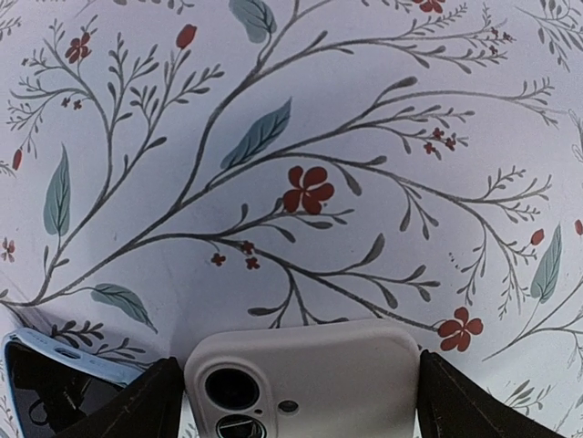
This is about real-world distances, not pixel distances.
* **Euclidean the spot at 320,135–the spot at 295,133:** 8 mm
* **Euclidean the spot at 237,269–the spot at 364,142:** 56 mm
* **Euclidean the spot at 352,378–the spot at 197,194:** 74 mm
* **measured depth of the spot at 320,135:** 93 mm
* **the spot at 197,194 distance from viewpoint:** 93 mm
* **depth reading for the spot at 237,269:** 94 mm
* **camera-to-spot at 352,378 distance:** 85 mm
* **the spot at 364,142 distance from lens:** 94 mm
